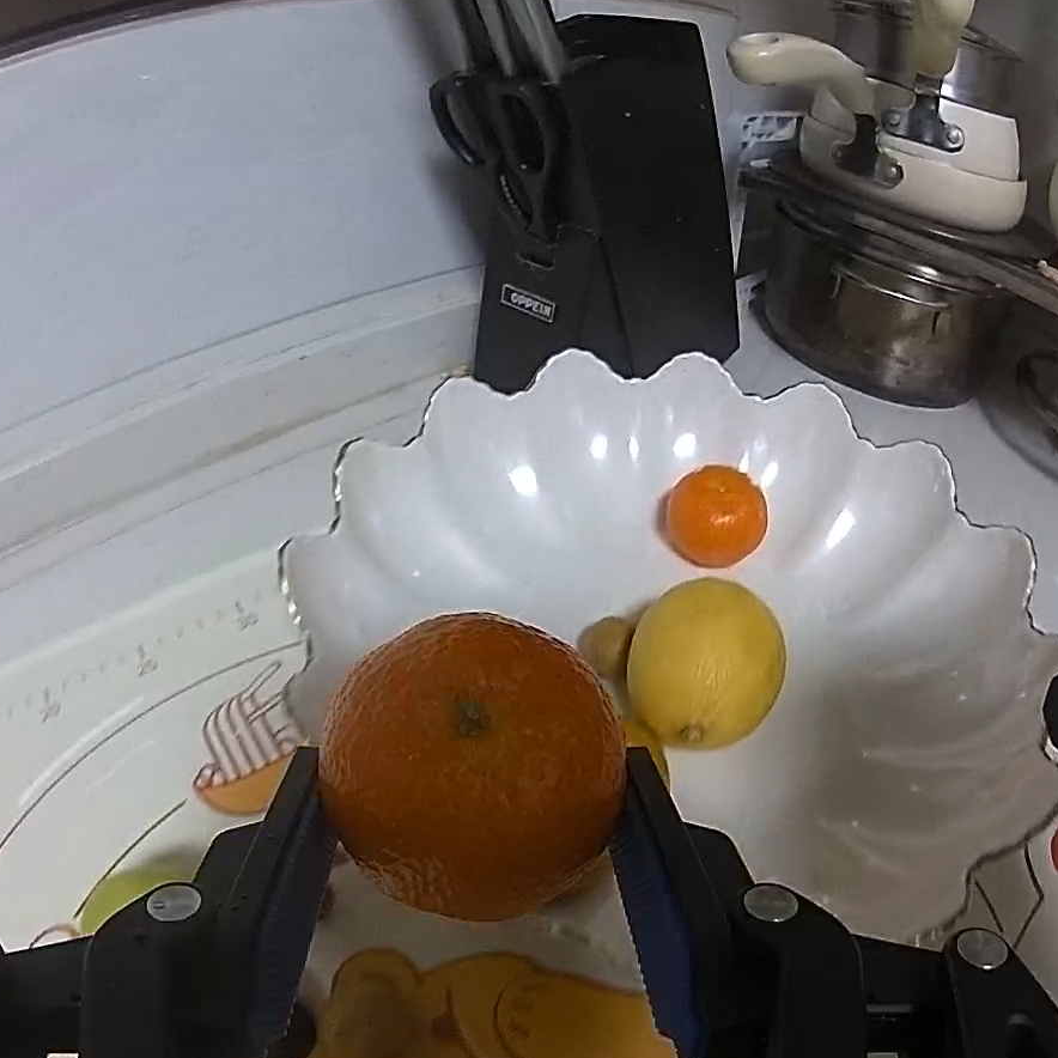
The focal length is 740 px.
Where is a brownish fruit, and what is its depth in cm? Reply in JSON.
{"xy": [468, 745], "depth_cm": 9.3}
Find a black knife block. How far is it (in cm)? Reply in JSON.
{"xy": [634, 280], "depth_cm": 36.9}
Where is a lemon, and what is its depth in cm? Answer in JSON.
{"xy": [707, 648], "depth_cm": 22.5}
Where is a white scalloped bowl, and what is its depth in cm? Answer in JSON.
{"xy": [894, 766], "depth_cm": 23.5}
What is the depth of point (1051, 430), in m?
0.435
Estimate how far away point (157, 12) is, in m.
0.294
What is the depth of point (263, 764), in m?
0.264
